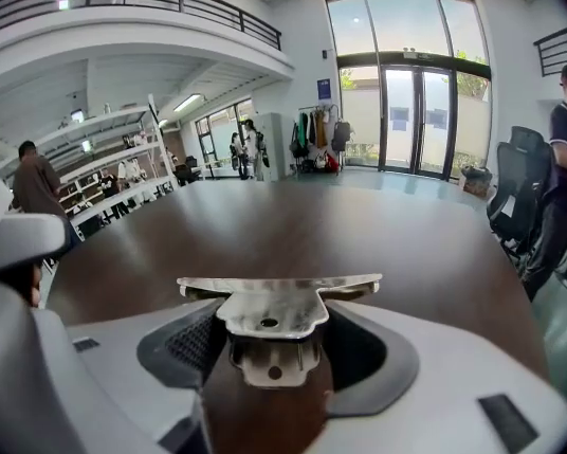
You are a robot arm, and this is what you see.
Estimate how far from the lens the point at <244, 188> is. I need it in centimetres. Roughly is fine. 55
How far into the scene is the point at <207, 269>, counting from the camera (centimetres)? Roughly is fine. 23
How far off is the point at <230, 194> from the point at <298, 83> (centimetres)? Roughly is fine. 395
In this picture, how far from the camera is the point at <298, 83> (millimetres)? 2838
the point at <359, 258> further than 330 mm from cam nope
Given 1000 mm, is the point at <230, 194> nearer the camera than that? yep
